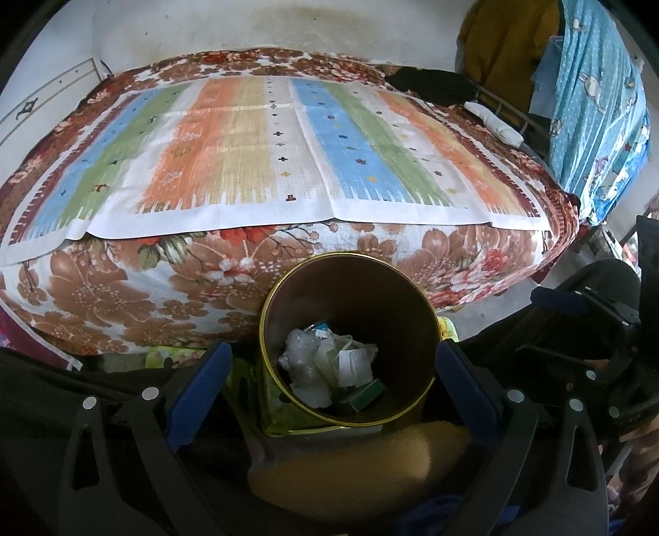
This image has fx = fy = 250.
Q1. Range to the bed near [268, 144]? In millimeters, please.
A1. Estimated at 422 millimeters.

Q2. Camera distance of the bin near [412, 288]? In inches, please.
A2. That's 14.6 inches.

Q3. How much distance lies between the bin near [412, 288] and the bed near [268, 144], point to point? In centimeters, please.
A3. Around 36.3 centimeters, point to point.

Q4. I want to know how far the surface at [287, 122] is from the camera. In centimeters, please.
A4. It's roughly 49.7 centimeters from the lens.

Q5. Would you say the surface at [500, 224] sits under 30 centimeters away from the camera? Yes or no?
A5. no

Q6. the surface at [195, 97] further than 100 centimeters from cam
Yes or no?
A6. no

